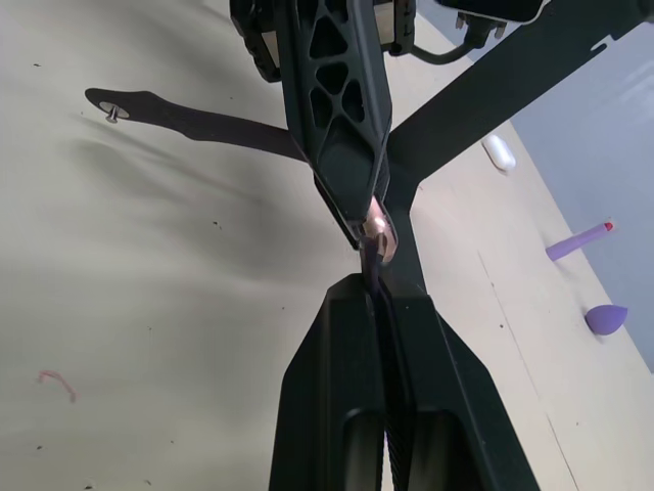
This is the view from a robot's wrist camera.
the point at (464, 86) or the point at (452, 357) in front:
the point at (452, 357)
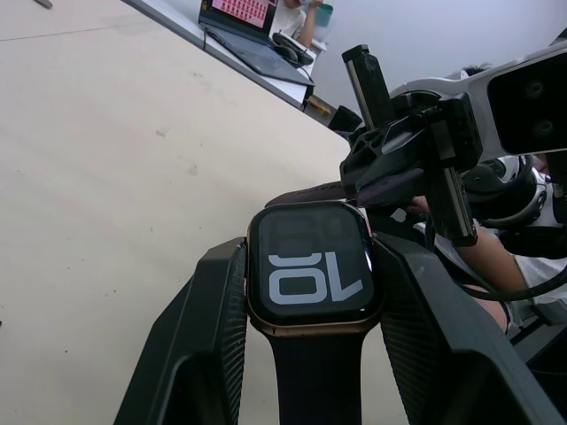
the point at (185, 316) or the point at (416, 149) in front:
the point at (185, 316)
